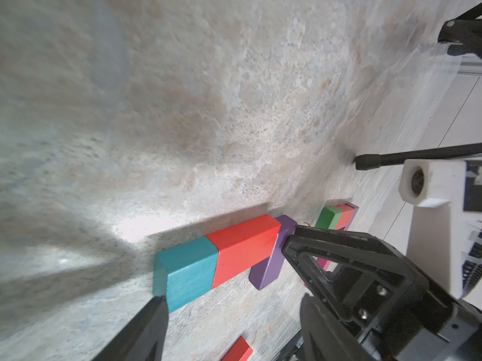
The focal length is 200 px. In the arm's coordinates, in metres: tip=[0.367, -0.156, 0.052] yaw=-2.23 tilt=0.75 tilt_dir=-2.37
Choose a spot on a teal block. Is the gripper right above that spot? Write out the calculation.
Teal block: pixel (189, 269)
Spot straight below the gripper: (206, 271)
Gap right in the image ≈ -0.009 m
Gap up in the image ≈ 0.010 m
Image right, in the arm's axes = (cos(yaw), sin(yaw)) = (cos(-2.23), sin(-2.23)) = (-0.612, -0.790)
Image up, in the arm's axes = (-sin(yaw), cos(yaw)) = (0.790, -0.612)
Move = gap right × image right + gap up × image up = -0.009 × (-0.612, -0.790) + 0.010 × (0.790, -0.612) = (0.013, 0.001) m
Target = tip + move = (0.367, -0.156) + (0.013, 0.001) = (0.380, -0.155) m
Length of the move = √(0.013² + 0.001²) = 0.013 m
Lined up (within 0.02 m)? 0.013 < 0.02, so yes
